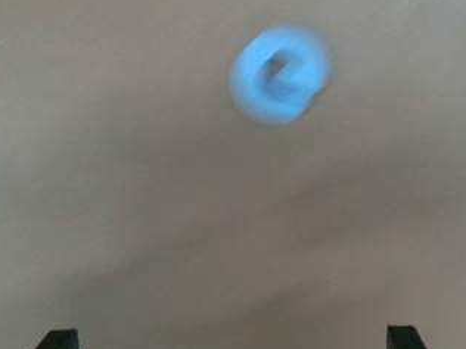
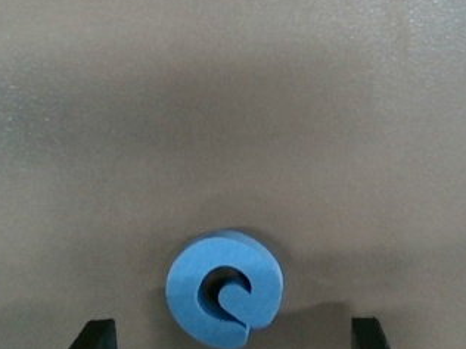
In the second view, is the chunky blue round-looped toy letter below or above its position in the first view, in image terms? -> below
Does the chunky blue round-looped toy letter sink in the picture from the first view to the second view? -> yes
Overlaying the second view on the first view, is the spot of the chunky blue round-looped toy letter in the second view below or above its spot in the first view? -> below
